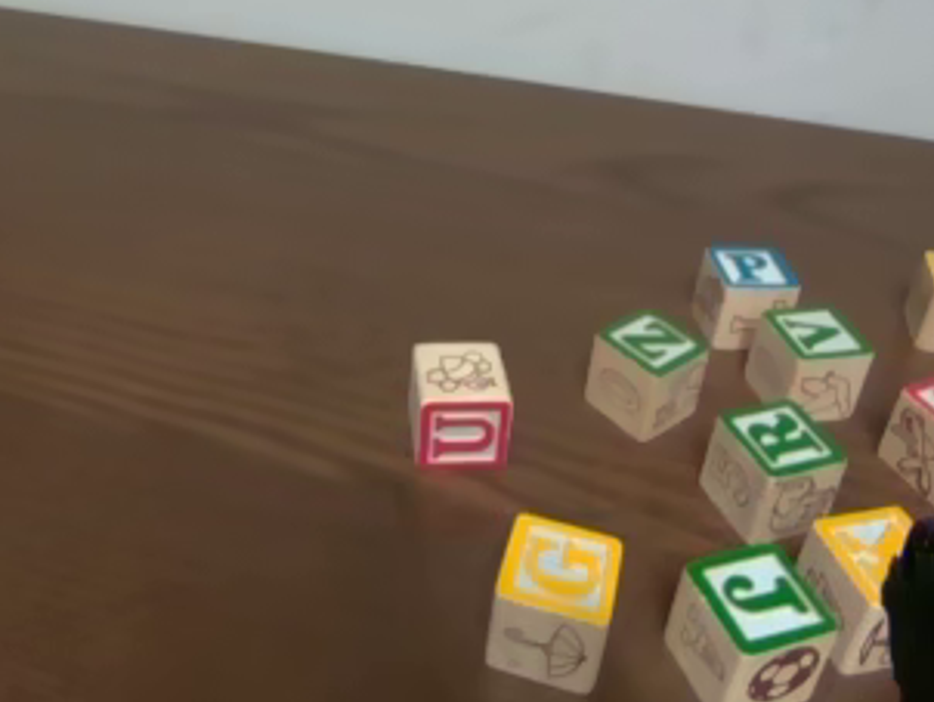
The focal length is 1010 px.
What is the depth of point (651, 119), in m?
0.579
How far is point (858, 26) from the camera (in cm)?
55.5
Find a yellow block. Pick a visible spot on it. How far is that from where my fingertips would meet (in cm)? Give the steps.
Where the fingertips would meet: at (387, 580), depth ≈ 9.5 cm
Yellow block: at (564, 561), depth ≈ 26.6 cm
Forward = object depth - fingertip depth = 26.6 - 9.5 = 17.1 cm
Right of the fingertips ≈ 4.5 cm
Down from the fingertips ≈ 5.6 cm
Total distance = √(forward² + right² + down²) = √(17.1² + 4.5² + 5.6²) = 18.5 cm
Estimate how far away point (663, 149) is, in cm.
54.5
